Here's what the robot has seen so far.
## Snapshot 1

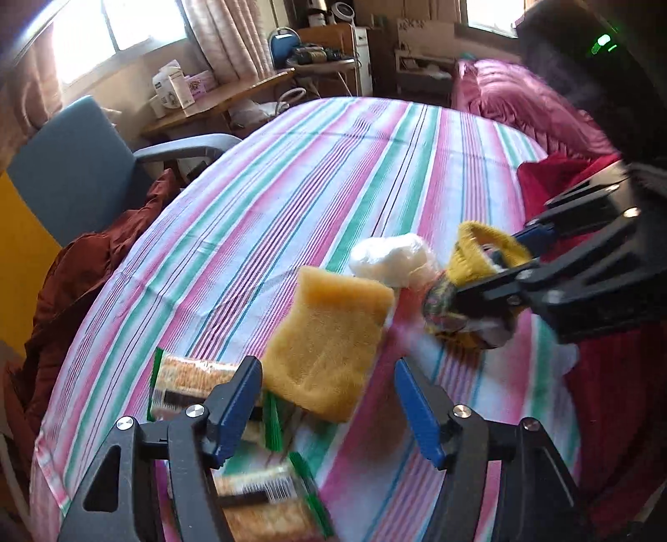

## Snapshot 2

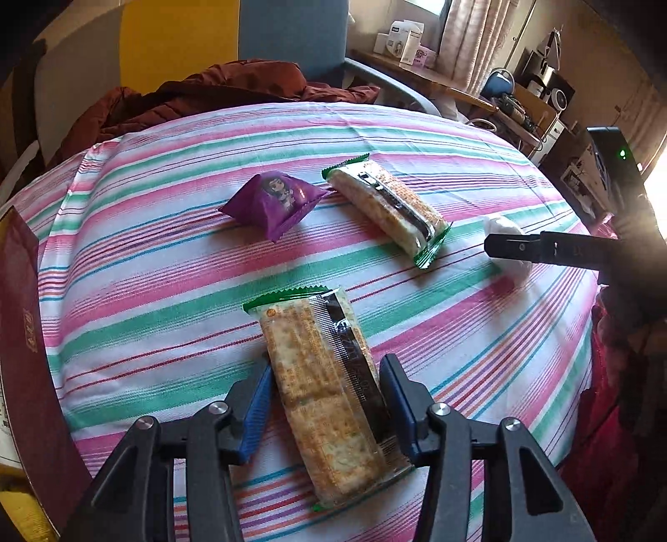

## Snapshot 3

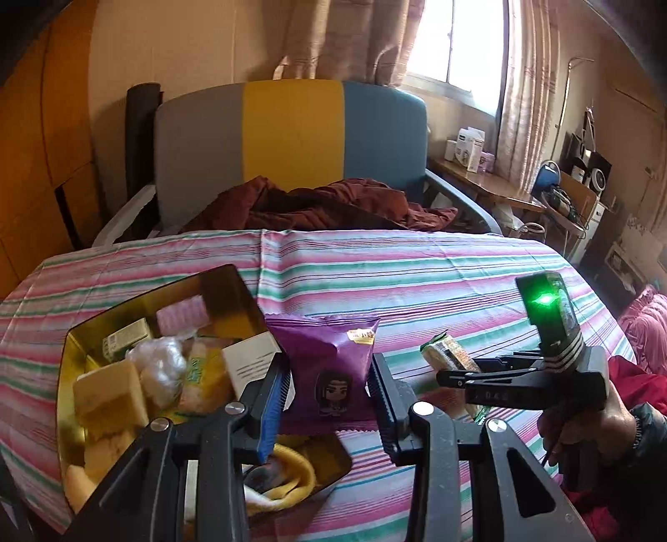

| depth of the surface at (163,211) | 852 mm |
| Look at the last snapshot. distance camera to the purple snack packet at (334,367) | 104 mm |
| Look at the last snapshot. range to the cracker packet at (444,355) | 254 mm |
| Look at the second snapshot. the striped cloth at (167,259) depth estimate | 143 mm |
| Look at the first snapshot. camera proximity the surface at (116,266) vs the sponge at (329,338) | The sponge at (329,338) |
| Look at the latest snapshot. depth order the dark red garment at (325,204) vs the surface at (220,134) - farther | The surface at (220,134) |
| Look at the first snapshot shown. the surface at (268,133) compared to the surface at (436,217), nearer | The surface at (436,217) |
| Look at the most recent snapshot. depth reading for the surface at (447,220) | 667 mm |
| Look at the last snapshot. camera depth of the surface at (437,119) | 1098 mm |
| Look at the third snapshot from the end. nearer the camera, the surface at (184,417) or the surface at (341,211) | The surface at (184,417) |
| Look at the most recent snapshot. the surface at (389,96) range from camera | 799 mm |
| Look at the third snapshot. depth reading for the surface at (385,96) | 799 mm |
